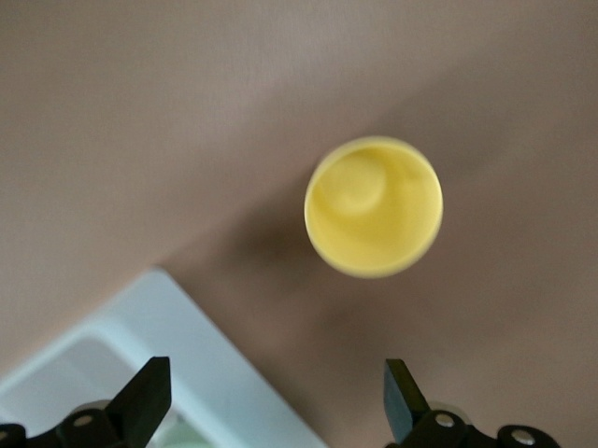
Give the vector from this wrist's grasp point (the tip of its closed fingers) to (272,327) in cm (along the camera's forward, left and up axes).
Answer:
(15.2, 1.5, -2.4)

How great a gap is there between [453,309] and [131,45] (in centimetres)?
32.4

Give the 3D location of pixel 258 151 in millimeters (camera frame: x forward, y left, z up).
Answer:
(268, 32, 57)

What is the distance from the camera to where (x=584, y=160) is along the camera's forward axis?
0.28m

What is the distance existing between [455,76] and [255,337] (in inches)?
10.29

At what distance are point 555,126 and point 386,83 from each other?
0.13m

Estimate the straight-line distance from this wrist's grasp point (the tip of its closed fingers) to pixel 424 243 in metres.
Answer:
0.11

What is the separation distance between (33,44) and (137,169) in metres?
0.10

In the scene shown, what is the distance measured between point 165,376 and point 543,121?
0.30 metres

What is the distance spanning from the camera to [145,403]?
12.6 cm

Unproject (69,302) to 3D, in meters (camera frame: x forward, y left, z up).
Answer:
(0.302, 0.196, -0.063)

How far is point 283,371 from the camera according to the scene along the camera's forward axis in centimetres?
33.2

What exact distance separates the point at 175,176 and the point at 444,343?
272 mm

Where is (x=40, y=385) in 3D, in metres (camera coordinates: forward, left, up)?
(0.326, 0.237, -0.144)

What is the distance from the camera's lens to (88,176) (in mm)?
270

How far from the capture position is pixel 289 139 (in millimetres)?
266

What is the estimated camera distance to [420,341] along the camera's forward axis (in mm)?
325

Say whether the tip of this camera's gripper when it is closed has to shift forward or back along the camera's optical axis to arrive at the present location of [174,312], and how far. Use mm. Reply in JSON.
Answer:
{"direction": "forward", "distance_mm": 104}

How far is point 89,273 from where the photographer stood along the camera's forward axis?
0.29 meters

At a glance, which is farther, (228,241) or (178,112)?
(228,241)

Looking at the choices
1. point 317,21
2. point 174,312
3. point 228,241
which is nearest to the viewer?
point 317,21

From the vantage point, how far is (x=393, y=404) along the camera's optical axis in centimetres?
13.2

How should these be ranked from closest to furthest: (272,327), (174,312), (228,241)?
(174,312), (228,241), (272,327)

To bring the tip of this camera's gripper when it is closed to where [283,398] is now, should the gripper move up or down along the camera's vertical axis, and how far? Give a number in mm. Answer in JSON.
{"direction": "down", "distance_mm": 99}

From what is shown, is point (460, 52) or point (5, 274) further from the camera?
point (5, 274)

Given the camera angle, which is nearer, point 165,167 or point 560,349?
point 165,167

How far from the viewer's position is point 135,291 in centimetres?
24.7
